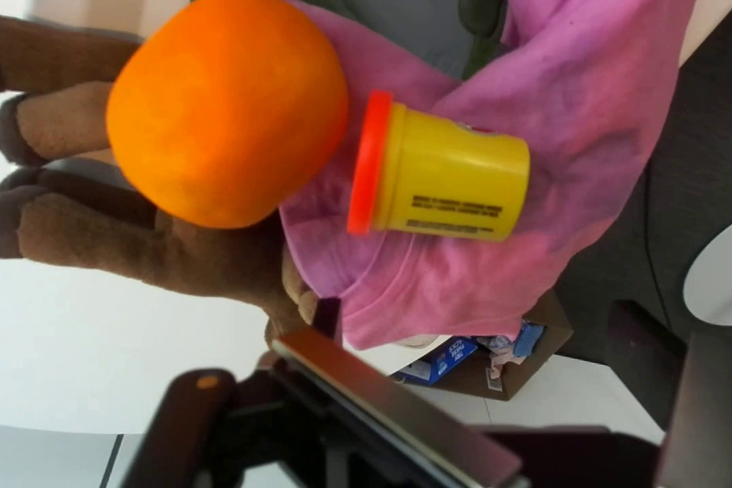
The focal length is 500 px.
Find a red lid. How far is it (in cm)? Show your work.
Position in the image: (369, 167)
Edge pixels: (356, 233), (382, 91)
Apparent size = √((382 - 356)² + (233 - 91)²) = 144 px
Physical size ≈ 4.7 cm
Depth = focal length · physical size / apparent size = 500 · 4.7 / 144 = 16.3 cm
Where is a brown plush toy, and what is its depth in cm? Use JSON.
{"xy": [218, 260], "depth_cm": 22.6}
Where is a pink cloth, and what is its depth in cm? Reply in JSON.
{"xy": [448, 285], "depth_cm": 21.2}
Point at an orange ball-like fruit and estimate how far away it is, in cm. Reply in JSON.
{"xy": [228, 115], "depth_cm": 12.7}
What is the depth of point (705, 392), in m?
0.102
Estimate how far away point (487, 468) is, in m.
0.072
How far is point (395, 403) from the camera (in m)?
0.090
